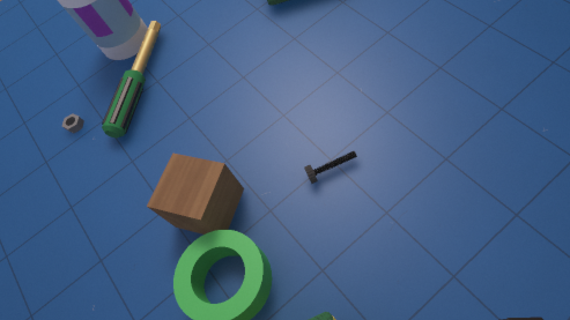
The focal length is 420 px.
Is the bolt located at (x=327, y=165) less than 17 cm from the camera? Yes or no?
no
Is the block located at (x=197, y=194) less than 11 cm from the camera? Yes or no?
no
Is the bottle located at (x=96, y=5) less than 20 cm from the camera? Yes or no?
no
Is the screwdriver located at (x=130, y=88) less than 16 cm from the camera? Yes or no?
no
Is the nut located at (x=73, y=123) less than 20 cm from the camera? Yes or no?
no
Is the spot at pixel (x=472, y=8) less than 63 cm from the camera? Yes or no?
yes
